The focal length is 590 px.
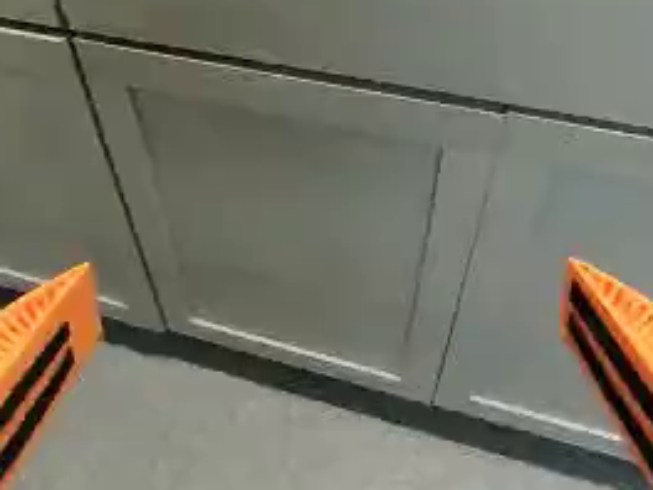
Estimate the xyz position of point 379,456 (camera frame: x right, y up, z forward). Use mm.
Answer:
(77, -304, 929)

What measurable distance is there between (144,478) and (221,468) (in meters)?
0.107

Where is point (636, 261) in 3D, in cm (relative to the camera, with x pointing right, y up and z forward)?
(30.2, -1.4, 58.7)

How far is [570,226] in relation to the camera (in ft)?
1.865

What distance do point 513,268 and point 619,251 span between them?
0.102m

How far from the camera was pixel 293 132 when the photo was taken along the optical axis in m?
0.540

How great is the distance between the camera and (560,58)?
0.418m

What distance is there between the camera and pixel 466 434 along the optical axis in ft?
3.121

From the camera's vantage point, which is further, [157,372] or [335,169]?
[157,372]

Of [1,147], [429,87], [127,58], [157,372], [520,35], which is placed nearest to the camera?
[520,35]

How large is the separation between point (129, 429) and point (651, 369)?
36.26 inches

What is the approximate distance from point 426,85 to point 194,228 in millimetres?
357

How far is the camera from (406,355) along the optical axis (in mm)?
812

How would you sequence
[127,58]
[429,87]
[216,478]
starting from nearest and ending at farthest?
[429,87], [127,58], [216,478]

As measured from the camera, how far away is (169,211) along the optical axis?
0.698 meters

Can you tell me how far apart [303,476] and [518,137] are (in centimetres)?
62.0

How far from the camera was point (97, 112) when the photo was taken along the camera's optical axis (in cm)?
60.0

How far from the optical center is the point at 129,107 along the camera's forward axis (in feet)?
1.903

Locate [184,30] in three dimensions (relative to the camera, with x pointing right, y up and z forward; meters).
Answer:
(-0.124, 0.185, 0.490)

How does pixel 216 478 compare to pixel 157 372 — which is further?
pixel 157 372

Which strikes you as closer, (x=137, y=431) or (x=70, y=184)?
(x=70, y=184)

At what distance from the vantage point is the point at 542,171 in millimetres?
512

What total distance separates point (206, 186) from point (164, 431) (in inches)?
18.39
